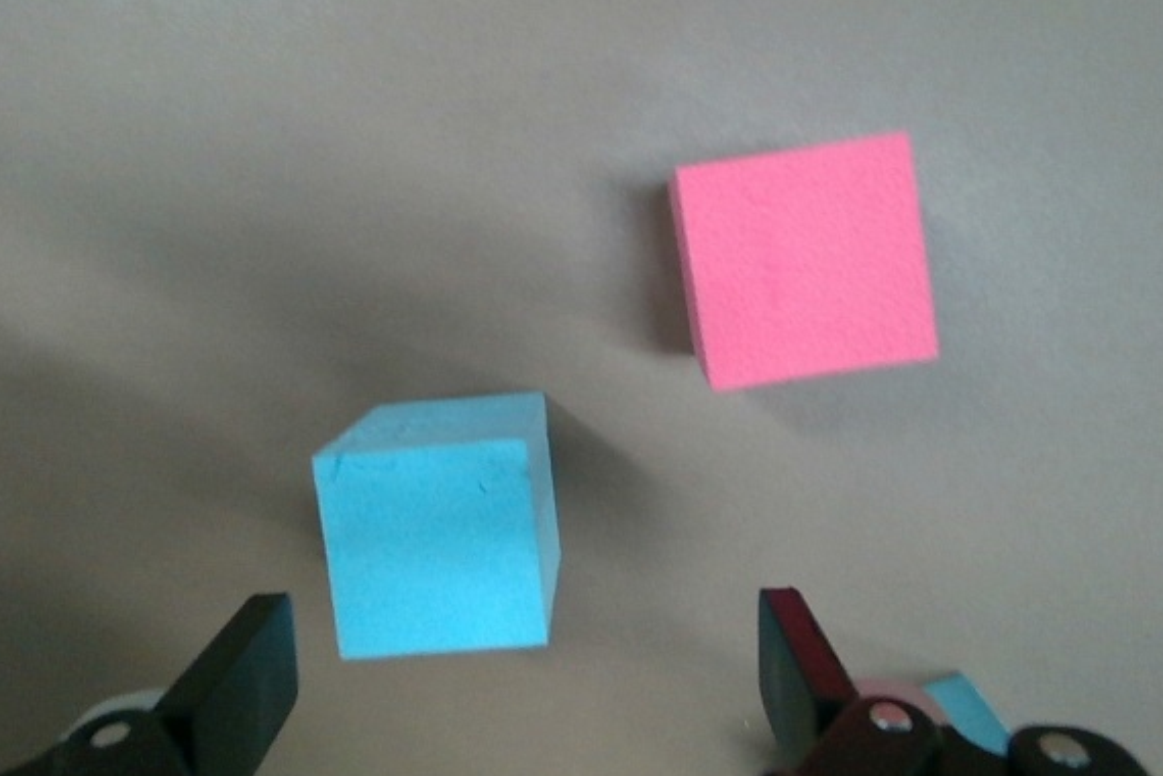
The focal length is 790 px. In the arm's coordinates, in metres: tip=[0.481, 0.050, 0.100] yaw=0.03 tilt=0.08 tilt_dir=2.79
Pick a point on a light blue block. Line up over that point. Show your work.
Light blue block: at (437, 505)
Where the gripper would land: (569, 464)
Offset right in the picture ≈ -0.031 m
Offset up in the picture ≈ 0.003 m
Picture right, in the arm's axes = (cos(yaw), sin(yaw)) = (cos(0.03), sin(0.03)) = (1.000, 0.030)
Picture up, in the arm's axes = (-sin(yaw), cos(yaw)) = (-0.030, 1.000)
Move = offset right × picture right + offset up × picture up = -0.031 × (1.000, 0.030) + 0.003 × (-0.030, 1.000) = (-0.031, 0.002) m
New position = tip + move = (0.481, 0.050) + (-0.031, 0.002) = (0.450, 0.052) m
Distance to move = √((-0.031)² + 0.002²) = 0.031 m
Lined up to begin with (within 0.02 m)? 0.031 ≥ 0.02, so no
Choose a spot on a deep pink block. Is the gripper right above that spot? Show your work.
Deep pink block: at (800, 239)
Where the gripper would land: (569, 464)
Offset right in the picture ≈ 0.066 m
Offset up in the picture ≈ 0.074 m
Picture right, in the arm's axes = (cos(yaw), sin(yaw)) = (cos(0.03), sin(0.03)) = (1.000, 0.030)
Picture up, in the arm's axes = (-sin(yaw), cos(yaw)) = (-0.030, 1.000)
Move = offset right × picture right + offset up × picture up = 0.066 × (1.000, 0.030) + 0.074 × (-0.030, 1.000) = (0.064, 0.076) m
New position = tip + move = (0.481, 0.050) + (0.064, 0.076) = (0.545, 0.126) m
Distance to move = √(0.064² + 0.076²) = 0.099 m
Lined up (within 0.02 m)? 0.099 ≥ 0.02, so no
